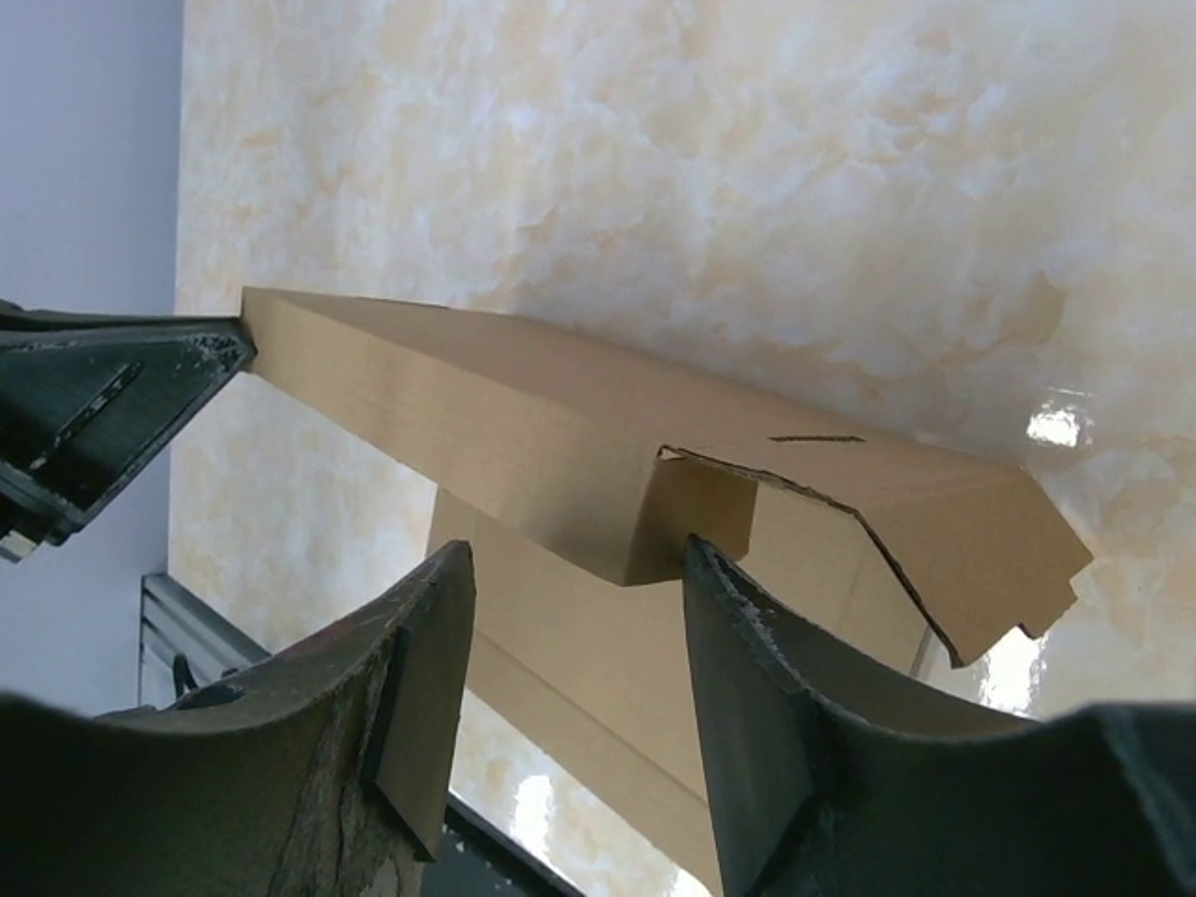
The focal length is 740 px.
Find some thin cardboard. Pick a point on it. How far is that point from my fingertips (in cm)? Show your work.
Where the fingertips would meet: pixel (579, 554), depth ≈ 14.9 cm
Thin cardboard: pixel (604, 449), depth ≈ 14.6 cm
Ahead = object depth - fingertip depth = 14.6 - 14.9 = -0.3 cm
Right of the fingertips ≈ 0.5 cm
Down from the fingertips ≈ -2.1 cm
Total distance = sqrt(ahead^2 + right^2 + down^2) = sqrt((-0.3)^2 + 0.5^2 + (-2.1)^2) = 2.2 cm
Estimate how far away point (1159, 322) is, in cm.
19.3
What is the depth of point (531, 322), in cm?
33.8
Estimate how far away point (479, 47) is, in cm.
36.8
